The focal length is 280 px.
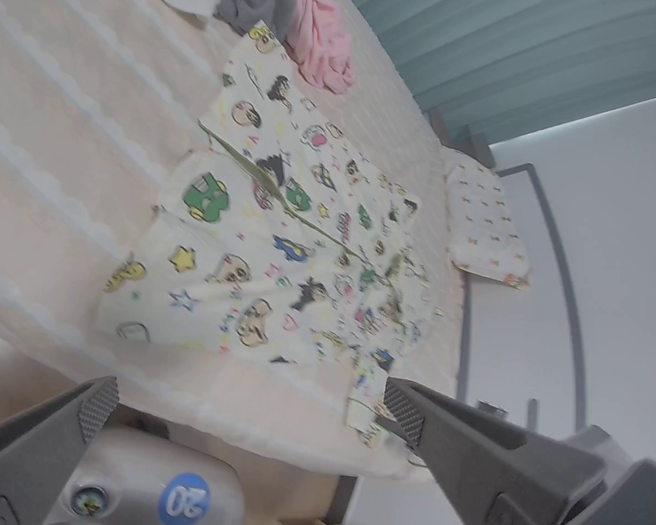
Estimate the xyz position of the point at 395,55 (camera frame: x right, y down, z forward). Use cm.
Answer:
(43.1, -111.6, 137.2)

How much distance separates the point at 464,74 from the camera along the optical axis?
1.39 m

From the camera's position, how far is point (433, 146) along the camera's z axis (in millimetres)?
1250

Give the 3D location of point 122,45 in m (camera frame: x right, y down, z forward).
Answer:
(-0.191, -0.219, 0.186)

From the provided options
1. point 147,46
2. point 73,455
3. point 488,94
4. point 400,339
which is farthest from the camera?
point 488,94

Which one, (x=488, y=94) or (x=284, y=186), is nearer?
(x=284, y=186)

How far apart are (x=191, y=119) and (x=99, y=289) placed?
194mm

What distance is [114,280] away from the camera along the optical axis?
0.568ft

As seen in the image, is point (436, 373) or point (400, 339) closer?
point (400, 339)

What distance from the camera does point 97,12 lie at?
0.16m

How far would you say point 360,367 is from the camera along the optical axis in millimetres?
429

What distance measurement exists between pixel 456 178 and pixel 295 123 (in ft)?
3.52

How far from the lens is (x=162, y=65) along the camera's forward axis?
22.5 cm

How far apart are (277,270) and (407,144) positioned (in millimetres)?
783

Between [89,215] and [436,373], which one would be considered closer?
[89,215]

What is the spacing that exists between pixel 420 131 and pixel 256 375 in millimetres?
1191

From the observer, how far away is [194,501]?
0.35m

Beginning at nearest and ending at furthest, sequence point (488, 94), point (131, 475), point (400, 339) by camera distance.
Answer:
1. point (131, 475)
2. point (400, 339)
3. point (488, 94)

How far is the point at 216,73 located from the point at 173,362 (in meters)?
0.33

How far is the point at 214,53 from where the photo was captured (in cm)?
28.7

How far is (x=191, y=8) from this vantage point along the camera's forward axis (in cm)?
24.2

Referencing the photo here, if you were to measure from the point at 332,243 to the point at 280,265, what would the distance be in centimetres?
12.4

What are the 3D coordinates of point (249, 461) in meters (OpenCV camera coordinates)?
(-0.208, 0.619, 0.759)
